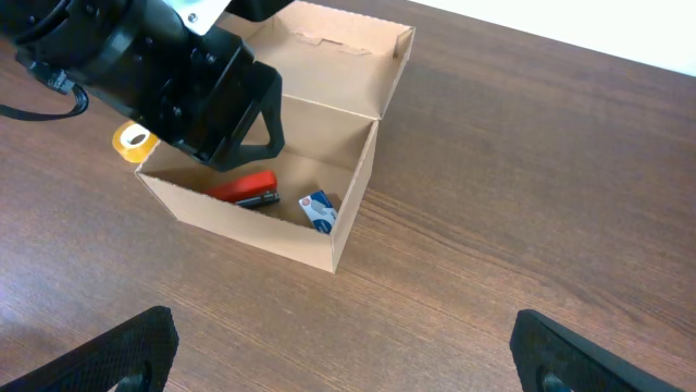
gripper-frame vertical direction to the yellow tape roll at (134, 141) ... Down
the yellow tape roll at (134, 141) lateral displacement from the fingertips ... Left by 10.6 inches
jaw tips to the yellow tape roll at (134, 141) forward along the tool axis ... 14.1 inches
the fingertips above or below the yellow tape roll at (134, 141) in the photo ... Below
